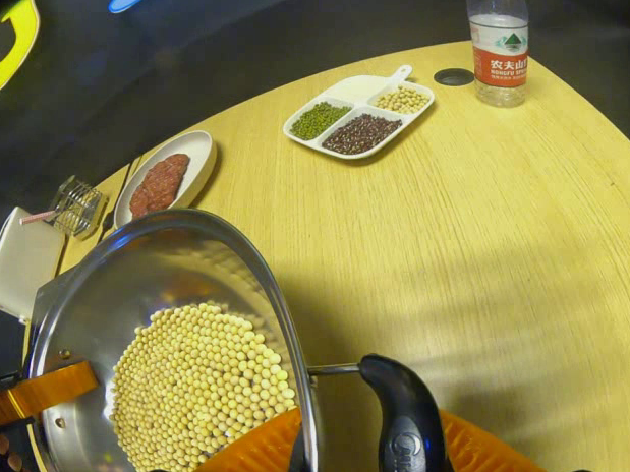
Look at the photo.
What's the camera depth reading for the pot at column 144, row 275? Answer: 219 mm
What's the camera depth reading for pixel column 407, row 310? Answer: 224 mm
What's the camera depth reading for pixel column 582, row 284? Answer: 173 mm
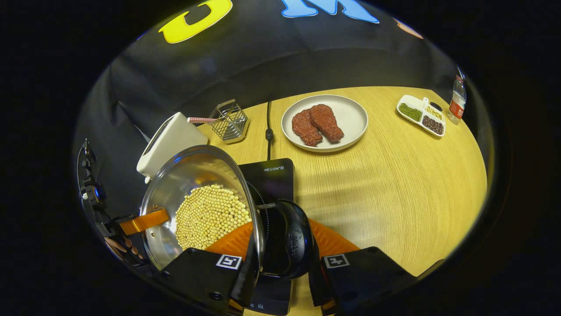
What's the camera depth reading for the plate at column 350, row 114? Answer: 308 mm
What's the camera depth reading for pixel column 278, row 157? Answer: 310 mm
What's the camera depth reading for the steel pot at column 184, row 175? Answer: 211 mm
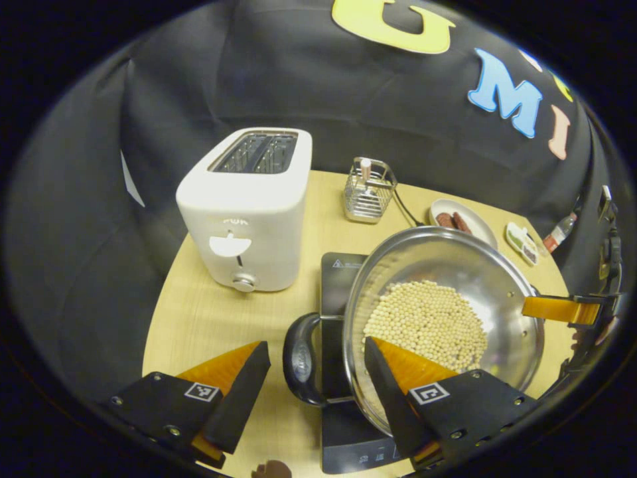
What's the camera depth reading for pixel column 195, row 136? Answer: 425 mm
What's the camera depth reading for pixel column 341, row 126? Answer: 455 mm
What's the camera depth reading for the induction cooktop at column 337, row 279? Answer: 269 mm
